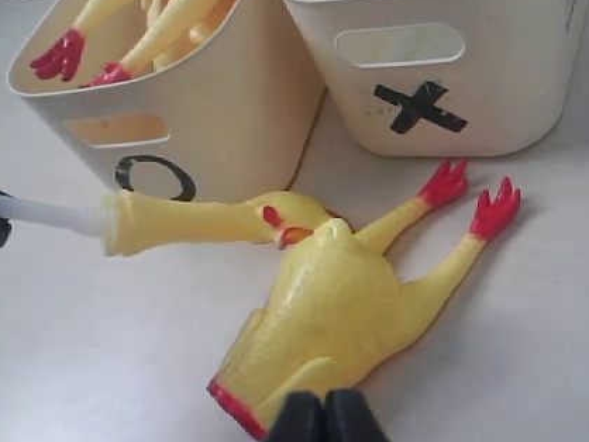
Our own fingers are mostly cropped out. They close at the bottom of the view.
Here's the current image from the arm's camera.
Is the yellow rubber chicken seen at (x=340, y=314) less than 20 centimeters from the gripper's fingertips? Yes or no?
no

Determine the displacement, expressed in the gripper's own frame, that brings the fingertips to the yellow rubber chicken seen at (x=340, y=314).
1.2 centimeters right / 8.4 centimeters down / 23.0 centimeters forward

